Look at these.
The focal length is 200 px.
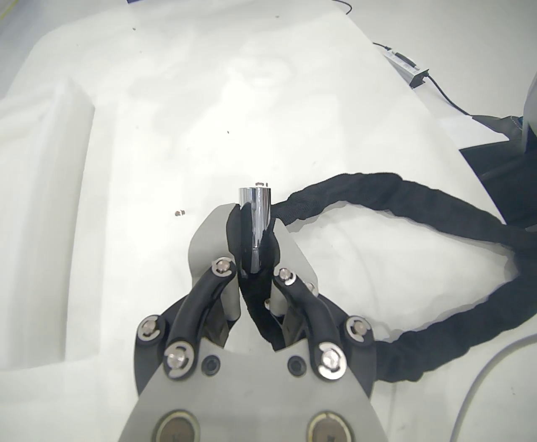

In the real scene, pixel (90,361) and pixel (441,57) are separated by 215.2 centimeters, point to point.
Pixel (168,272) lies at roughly 16.7 centimeters from the camera.
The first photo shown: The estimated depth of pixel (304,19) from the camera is 30.4 centimeters.
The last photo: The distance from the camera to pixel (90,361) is 14.4 centimeters.
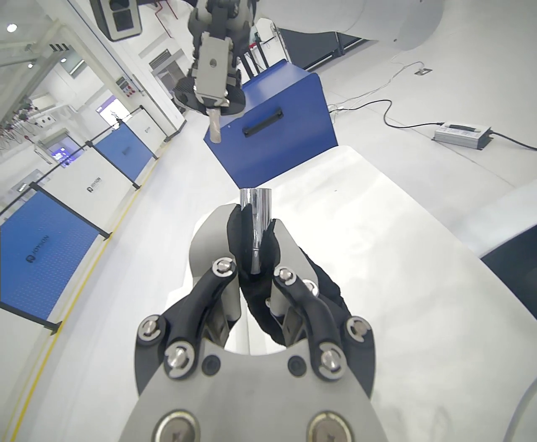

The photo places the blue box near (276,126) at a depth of 64.7 centimeters.
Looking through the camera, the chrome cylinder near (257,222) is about 11.4 centimeters away.
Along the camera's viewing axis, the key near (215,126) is 15.5 centimeters out.
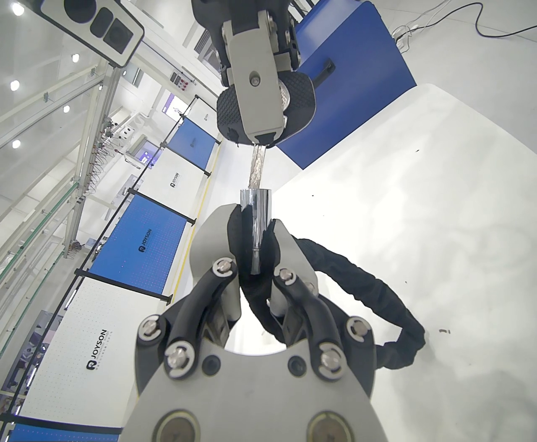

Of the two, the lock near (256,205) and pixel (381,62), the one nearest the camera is the lock near (256,205).
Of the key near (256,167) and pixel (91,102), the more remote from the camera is pixel (91,102).
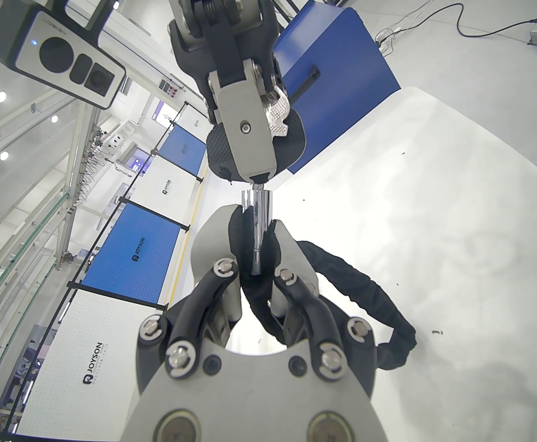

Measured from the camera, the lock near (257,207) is 11.4 centimeters away.
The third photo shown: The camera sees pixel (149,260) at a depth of 283.1 centimeters.
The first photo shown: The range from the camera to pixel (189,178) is 20.1 centimeters.
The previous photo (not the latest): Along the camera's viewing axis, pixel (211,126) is 530.7 centimeters out.
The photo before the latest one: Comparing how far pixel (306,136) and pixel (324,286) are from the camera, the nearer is pixel (324,286).
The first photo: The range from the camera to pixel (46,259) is 15.4 centimeters.
